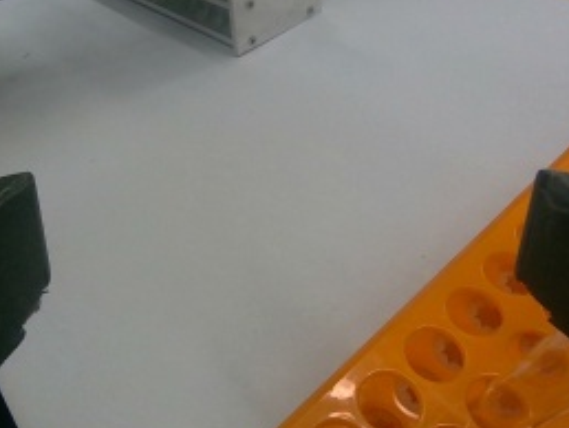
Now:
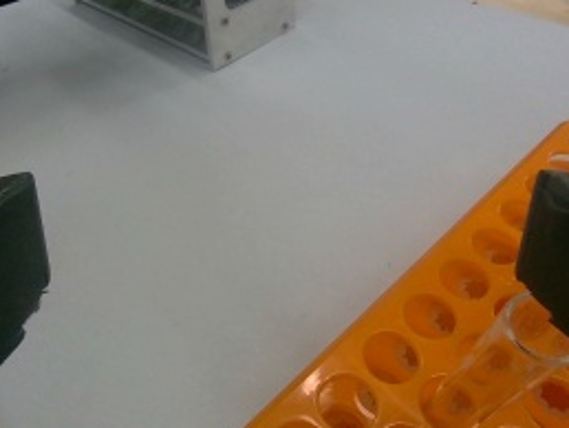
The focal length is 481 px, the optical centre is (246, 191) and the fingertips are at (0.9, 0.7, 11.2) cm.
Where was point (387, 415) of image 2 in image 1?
[431, 416]
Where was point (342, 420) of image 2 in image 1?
[380, 418]
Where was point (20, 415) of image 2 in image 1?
[45, 405]
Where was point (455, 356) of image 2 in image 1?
[502, 354]
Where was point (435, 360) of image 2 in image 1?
[480, 358]
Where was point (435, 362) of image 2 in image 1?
[480, 361]
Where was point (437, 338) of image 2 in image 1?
[482, 335]
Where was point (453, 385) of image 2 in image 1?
[500, 385]
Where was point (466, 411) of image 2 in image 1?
[514, 412]
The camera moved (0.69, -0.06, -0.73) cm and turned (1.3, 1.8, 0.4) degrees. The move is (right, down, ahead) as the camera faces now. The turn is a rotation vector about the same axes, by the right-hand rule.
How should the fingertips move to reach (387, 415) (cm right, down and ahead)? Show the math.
In image 1: (431, 416)
Lens distortion: small
With the camera's turn undone = (431, 416) rotated by (-1.3, -1.8, -0.4) degrees = (417, 425)
Shift in x = 417 - 387 = 30 px
Pixels from centre = 417 - 246 = 171 px
Depth = (focal length * move right - pixels from centre * move ahead) / shift = (481 * 0.69 - 171 * (-0.73)) / 30 = (331.89 - (-124.83)) / 30 = 456.72 / 30 = 15.2 cm
Right of the camera = (x - centre x) * depth / focal length = (387 - 246) * 15.2 / 481 = 4.5 cm
Down from the camera = (y - centre y) * depth / focal length = (415 - 191) * 15.2 / 481 = 7.1 cm
From the fingertips = (right, down, depth) - fingertips = (4.5, 7.1, 15.2) - (0.9, 0.7, 11.2) = (3.6, 6.4, 4.0) cm
If I closed now, would that point be between the fingertips? no
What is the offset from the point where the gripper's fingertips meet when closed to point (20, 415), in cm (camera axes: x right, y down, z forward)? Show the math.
In image 1: (45, 405)
Lens distortion: small
With the camera's turn undone = (45, 405) rotated by (-1.3, -1.8, -0.4) degrees = (26, 423)
Shift in y = 423 - 415 = 8 px, too small to triangulate
Depth ≈ 20.7 cm
Right of the camera ≈ -9.8 cm
Down from the camera ≈ 9.8 cm
From the fingertips = (right, down, depth) - fingertips = (-9.8, 9.8, 20.7) - (0.9, 0.7, 11.2) = (-10.7, 9.1, 9.5) cm
If I closed now, would that point be between the fingertips? no
